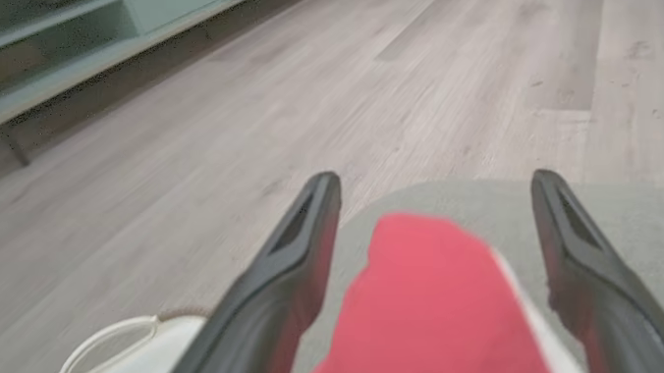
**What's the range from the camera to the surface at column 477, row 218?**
Roughly 330 mm from the viewpoint.

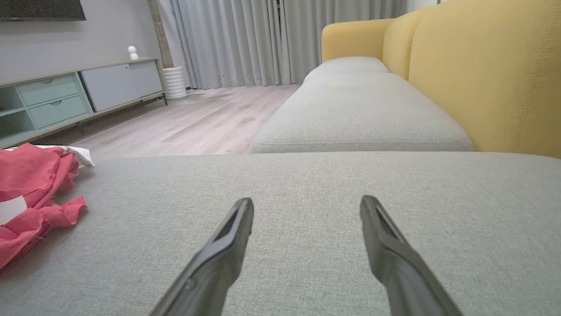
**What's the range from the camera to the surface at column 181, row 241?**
Roughly 269 mm from the viewpoint.

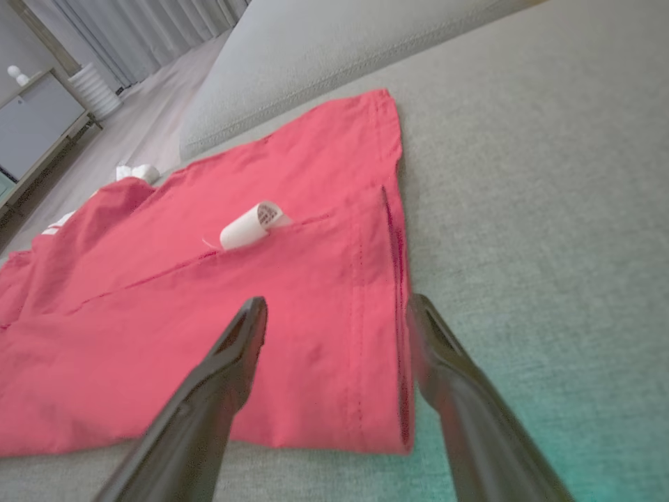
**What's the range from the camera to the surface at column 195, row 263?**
Roughly 185 mm from the viewpoint.

